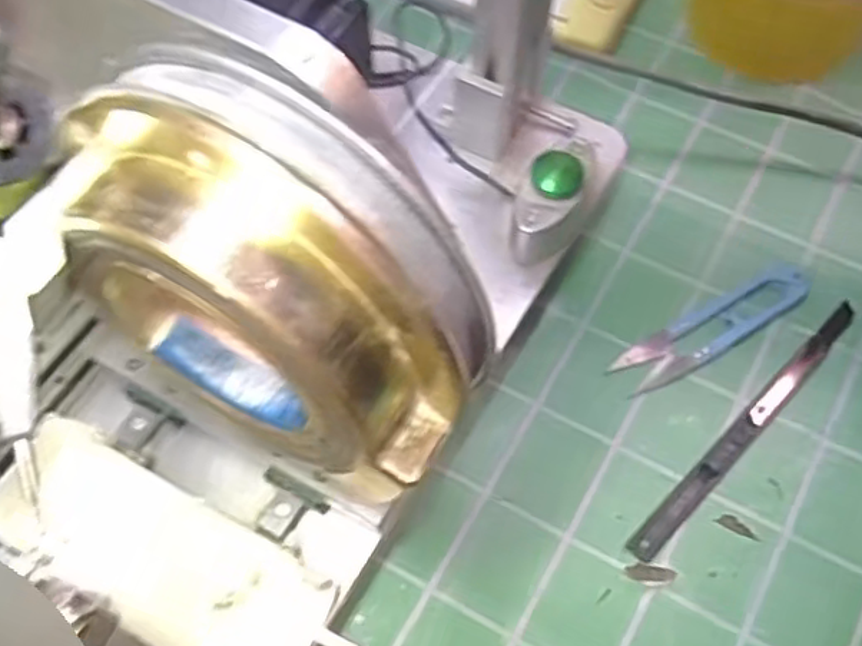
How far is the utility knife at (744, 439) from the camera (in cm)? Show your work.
Edge pixels: (852, 307), (633, 558)
Physical size across the line of sight ≈ 14.5 cm
Size in pixels = √((852 - 633)² + (558 - 307)²) = 333 px
Focal length ≈ 800 px
Distance = focal length × physical size / size in pixels = 800 × 14.5 / 333 = 34.8 cm
